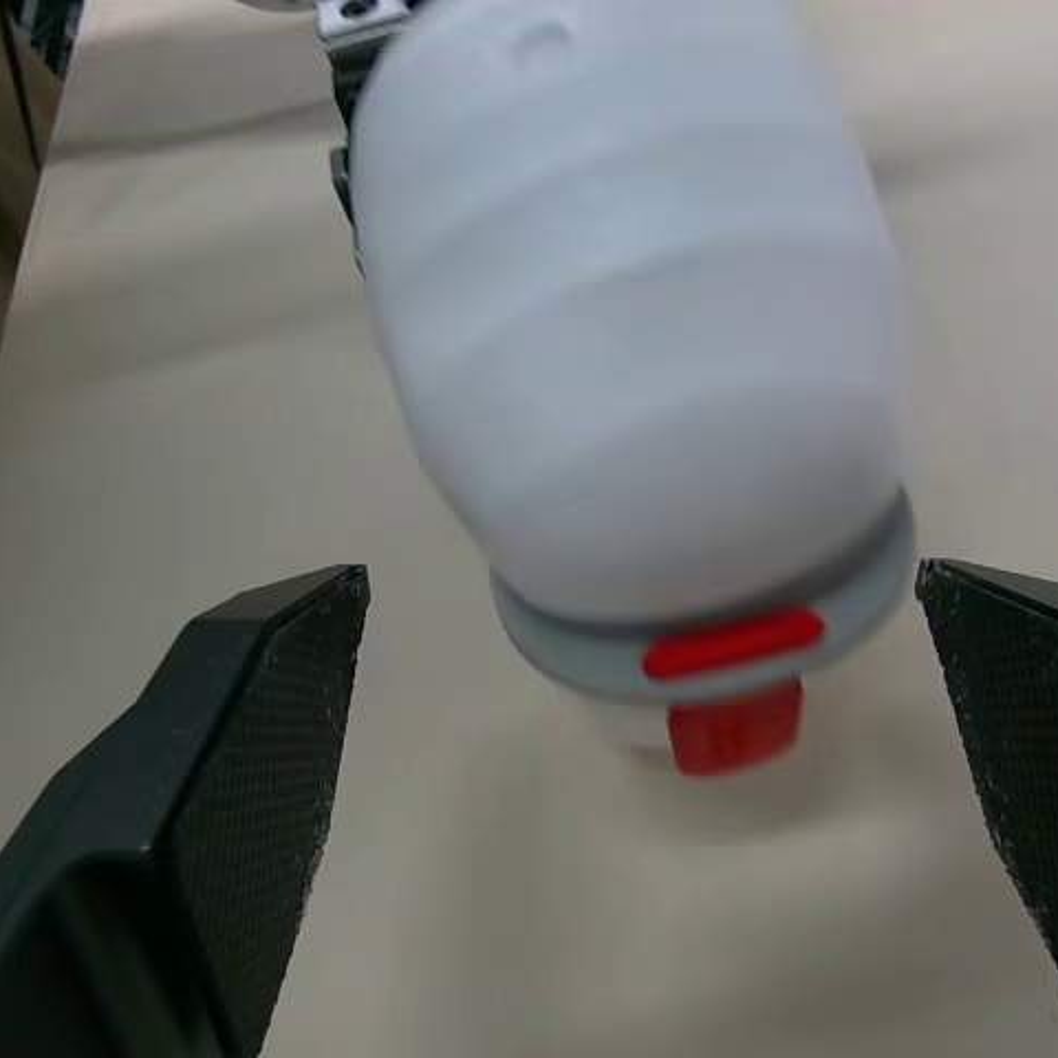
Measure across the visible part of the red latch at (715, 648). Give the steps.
Real size ≈ 1.9 cm
Edges: (642, 666), (822, 622)
Size in the image = √((822 - 642)² + (666 - 622)²) = 185 px
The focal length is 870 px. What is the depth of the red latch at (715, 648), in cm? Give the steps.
Depth = focal length · real size / size in the image = 870 · 1.9 / 185 = 8.9 cm
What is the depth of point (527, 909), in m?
0.12
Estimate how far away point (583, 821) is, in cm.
12.4
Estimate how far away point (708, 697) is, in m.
0.09
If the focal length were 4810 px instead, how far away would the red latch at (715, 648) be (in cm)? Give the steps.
Depth = focal length · real size / size in the image = 4810 · 1.9 / 185 = 49.4 cm
